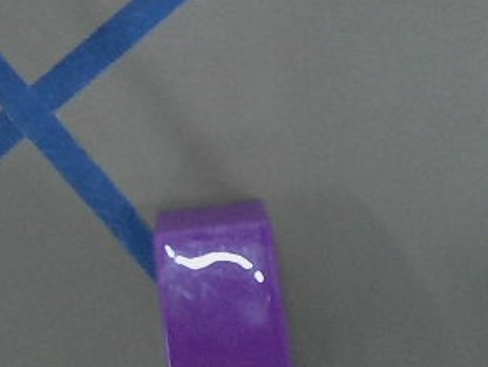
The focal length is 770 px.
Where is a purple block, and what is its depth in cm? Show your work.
Location: (216, 263)
Opposite edges: (163, 317), (280, 302)
Span in pixels = sqrt((280 - 163)^2 + (317 - 302)^2) = 118 px
Real span ≈ 2.9 cm
Depth = focal length * real span / span in pixels = 770 * 2.9 / 118 = 18.9 cm
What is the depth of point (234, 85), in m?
0.214
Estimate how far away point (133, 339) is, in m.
0.223
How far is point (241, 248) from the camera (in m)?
0.188
